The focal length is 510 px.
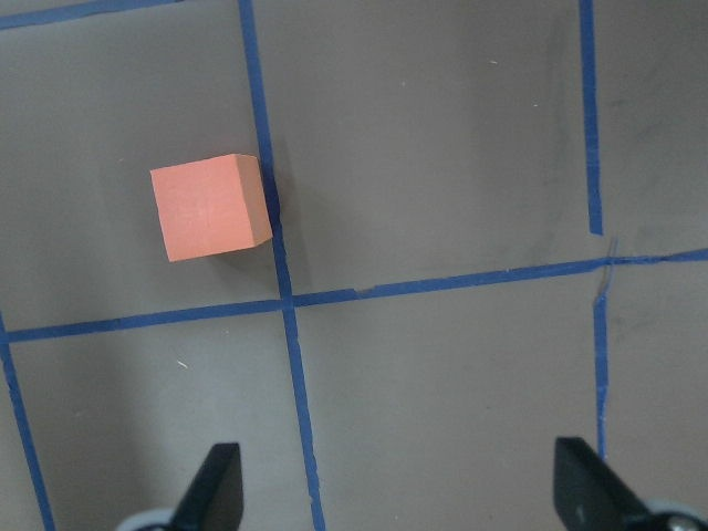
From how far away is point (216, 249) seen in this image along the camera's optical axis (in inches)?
13.30

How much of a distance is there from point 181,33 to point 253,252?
168 millimetres

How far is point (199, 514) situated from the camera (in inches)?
4.34

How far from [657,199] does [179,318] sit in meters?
0.380

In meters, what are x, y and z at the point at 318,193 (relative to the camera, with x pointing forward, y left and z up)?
(0.391, 0.028, 0.057)

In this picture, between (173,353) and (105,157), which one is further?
(173,353)

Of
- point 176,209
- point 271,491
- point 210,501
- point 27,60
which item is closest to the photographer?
point 210,501

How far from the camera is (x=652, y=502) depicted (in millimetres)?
430

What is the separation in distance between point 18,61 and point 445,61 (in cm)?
31.5

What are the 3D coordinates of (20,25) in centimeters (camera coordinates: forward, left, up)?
(37.4, 24.6, 17.7)

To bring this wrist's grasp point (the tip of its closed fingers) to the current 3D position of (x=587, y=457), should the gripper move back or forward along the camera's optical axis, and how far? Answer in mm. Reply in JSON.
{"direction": "back", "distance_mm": 30}

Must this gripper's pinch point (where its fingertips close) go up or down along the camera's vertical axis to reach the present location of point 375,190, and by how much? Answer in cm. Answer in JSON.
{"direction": "up", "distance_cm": 11.6}

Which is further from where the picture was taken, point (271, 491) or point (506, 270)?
point (271, 491)

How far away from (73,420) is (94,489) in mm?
64

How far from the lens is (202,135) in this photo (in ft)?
1.264

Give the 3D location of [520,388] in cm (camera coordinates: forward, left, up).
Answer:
(41.5, -13.3, -9.8)

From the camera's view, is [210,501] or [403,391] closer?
[210,501]

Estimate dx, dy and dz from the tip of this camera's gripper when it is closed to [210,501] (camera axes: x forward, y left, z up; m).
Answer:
(-0.045, 0.045, 0.005)

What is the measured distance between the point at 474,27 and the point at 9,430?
493mm

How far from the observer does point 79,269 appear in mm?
406

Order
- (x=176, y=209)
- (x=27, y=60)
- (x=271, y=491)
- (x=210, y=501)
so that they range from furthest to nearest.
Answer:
1. (x=271, y=491)
2. (x=27, y=60)
3. (x=176, y=209)
4. (x=210, y=501)

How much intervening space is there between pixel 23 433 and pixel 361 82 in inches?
15.76

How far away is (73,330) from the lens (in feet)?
1.361

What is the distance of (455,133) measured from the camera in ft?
1.248

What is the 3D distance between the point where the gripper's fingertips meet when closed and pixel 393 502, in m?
0.310

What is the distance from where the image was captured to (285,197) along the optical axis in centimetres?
39.2

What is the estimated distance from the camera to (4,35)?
37.5 centimetres
